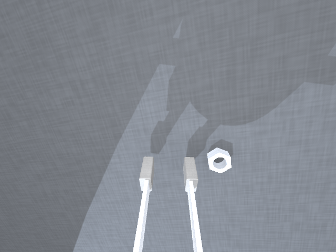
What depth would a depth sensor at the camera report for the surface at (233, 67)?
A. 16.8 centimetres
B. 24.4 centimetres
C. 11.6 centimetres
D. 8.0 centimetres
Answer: C.
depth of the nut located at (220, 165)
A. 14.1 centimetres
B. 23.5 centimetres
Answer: A.
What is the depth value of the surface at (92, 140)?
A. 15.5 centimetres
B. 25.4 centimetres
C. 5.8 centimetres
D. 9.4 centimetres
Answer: A.
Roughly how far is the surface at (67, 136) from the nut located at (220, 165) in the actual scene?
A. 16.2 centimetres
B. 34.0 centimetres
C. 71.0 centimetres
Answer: A.
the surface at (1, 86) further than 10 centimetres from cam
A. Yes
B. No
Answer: A.
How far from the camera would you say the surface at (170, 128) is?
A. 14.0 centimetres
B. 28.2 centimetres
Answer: A.
